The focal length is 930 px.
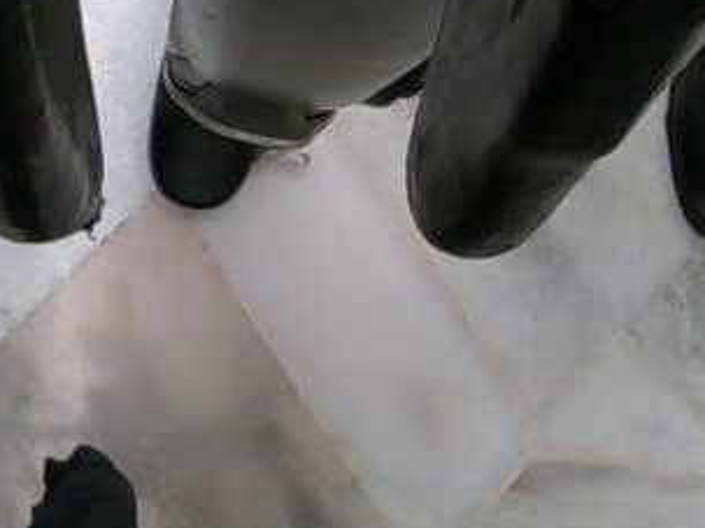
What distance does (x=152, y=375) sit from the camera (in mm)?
612

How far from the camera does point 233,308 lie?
2.047 feet

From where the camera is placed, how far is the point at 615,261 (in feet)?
2.210

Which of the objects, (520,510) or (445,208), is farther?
(520,510)

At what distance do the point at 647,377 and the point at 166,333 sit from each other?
1.117ft

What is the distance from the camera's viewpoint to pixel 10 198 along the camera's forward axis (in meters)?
0.091

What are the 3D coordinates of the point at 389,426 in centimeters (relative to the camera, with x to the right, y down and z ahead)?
(2.5, 11.3, 64.3)

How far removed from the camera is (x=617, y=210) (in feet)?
2.211

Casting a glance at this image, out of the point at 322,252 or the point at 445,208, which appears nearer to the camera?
the point at 445,208

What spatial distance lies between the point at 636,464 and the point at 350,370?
0.712 ft

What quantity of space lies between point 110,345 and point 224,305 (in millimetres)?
82

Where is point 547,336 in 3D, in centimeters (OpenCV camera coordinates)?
(13.5, 5.1, 66.5)

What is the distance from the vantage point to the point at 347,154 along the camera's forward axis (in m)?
0.641

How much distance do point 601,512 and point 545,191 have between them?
633mm

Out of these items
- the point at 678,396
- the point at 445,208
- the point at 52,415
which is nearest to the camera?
the point at 445,208

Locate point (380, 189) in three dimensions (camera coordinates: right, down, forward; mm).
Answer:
(18, -51, 645)

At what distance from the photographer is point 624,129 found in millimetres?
77

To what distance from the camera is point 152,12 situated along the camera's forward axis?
2.055 ft

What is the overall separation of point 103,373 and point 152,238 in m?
0.097

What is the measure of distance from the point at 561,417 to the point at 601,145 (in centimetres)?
61.3

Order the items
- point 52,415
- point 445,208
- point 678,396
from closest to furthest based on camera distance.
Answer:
point 445,208 → point 52,415 → point 678,396

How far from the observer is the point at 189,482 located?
61.4 cm
